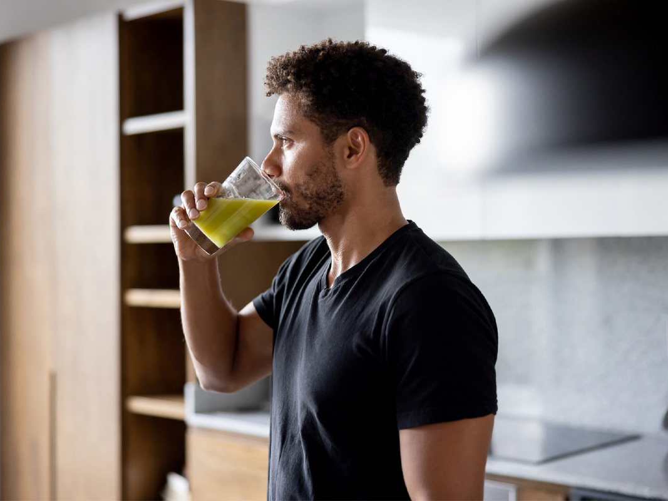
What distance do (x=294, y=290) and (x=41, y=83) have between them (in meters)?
2.05

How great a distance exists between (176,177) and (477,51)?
49.5 inches

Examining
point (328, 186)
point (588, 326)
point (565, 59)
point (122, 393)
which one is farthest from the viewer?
point (122, 393)

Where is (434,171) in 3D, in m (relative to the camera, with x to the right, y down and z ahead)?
(0.28, -0.22, 2.26)

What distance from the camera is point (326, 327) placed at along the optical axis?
1222 millimetres

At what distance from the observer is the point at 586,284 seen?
7.80 ft

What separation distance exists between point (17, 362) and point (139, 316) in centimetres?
67

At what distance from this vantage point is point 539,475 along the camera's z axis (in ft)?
5.99

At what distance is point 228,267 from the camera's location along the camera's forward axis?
8.82 feet

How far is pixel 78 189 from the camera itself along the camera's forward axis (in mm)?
2916

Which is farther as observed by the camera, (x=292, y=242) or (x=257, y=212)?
(x=292, y=242)

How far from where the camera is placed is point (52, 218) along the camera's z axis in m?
3.01

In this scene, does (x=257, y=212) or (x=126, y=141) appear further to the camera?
(x=126, y=141)

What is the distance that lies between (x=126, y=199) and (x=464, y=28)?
1.30m

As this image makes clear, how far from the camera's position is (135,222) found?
2838 mm

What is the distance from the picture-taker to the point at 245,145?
274 cm

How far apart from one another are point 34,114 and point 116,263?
0.74 m

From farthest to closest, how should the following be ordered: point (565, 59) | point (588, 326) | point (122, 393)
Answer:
point (122, 393) → point (588, 326) → point (565, 59)

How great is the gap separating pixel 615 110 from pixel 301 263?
0.92m

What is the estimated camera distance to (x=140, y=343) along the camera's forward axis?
112 inches

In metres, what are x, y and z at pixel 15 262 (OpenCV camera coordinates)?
(-1.24, 0.05, 3.17)

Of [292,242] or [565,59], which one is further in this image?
[292,242]

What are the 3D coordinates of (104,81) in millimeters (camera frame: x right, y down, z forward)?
(-794, -585, 2817)
